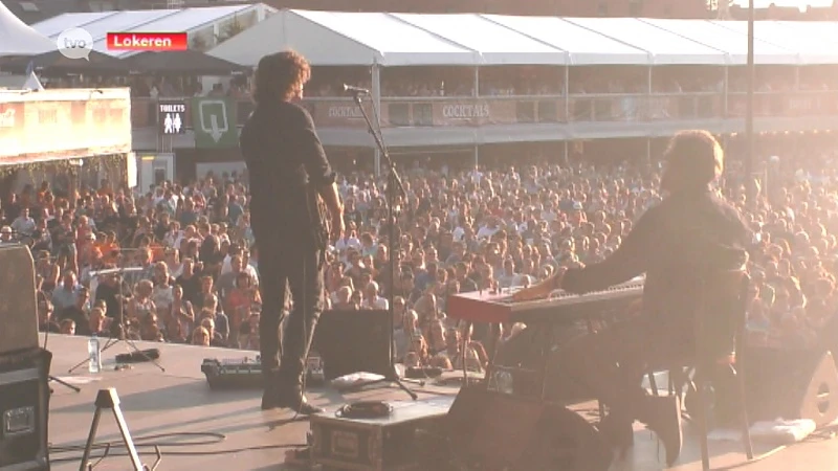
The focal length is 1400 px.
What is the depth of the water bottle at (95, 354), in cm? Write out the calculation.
Edge pixels: (93, 335), (95, 373)
Real size ≈ 22.4 cm
Size in the image = √((95 − 93)² + (373 − 335)²) = 38 px
Distance from the camera = focal length × real size ÷ size in the image = 1400 × 22.4 ÷ 38 = 825.3 cm
